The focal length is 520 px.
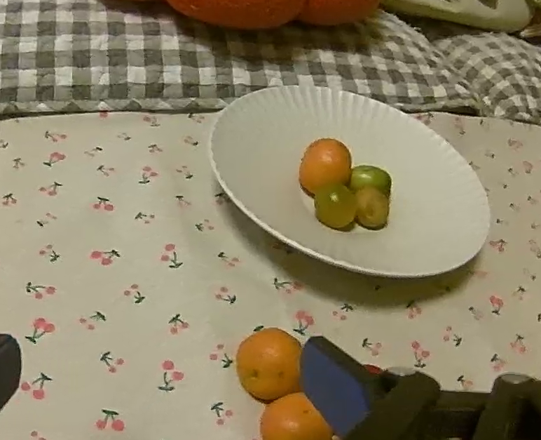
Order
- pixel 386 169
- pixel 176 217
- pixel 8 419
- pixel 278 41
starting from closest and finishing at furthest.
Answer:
pixel 8 419 < pixel 176 217 < pixel 386 169 < pixel 278 41

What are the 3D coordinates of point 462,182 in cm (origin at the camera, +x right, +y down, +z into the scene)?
(15.3, -2.9, 39.0)

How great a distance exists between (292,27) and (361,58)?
0.075 m

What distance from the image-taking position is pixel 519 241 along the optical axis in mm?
408

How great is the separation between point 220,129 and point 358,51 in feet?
0.714

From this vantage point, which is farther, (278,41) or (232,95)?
(278,41)

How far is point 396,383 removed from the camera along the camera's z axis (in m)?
0.103

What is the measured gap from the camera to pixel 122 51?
0.414 metres

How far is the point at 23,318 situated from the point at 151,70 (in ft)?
0.797

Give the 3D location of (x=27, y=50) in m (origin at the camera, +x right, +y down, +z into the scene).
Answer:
(-0.198, -0.144, 0.385)

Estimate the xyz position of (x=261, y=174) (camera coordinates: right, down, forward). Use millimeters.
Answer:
(-6, -32, 369)

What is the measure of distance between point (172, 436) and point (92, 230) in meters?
0.148

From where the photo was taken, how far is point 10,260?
0.288 meters

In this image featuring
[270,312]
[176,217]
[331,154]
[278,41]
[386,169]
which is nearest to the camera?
[270,312]

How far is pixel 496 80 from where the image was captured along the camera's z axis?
0.580 m

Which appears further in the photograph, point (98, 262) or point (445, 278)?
point (445, 278)

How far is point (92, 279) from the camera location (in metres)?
0.293

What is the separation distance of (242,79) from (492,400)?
0.394 m

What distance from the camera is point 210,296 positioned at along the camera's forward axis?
11.80 inches

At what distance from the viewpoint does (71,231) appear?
0.315 meters

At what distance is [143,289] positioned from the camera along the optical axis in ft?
0.968

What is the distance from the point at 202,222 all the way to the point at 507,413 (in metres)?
0.278
